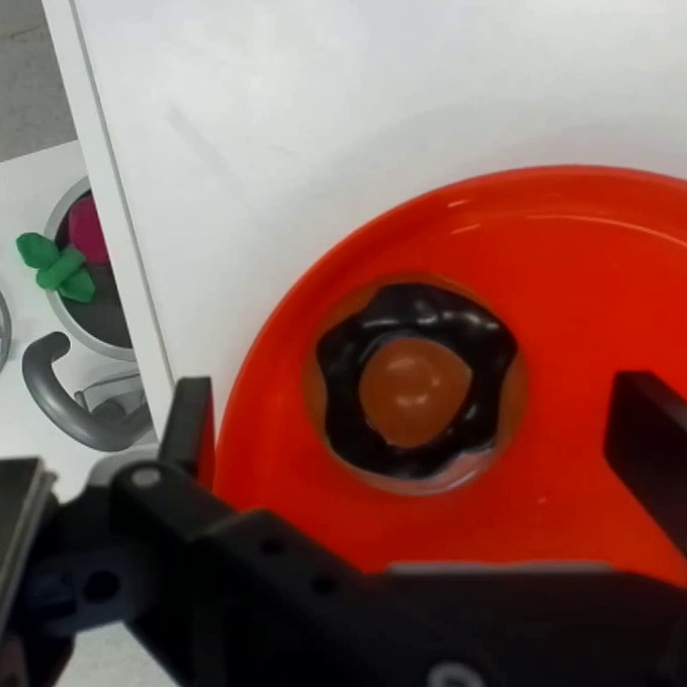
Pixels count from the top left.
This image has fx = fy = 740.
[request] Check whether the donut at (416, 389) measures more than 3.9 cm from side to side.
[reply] Yes.
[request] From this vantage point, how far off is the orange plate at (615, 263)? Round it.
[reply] 20 cm.
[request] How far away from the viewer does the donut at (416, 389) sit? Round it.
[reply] 20 cm.
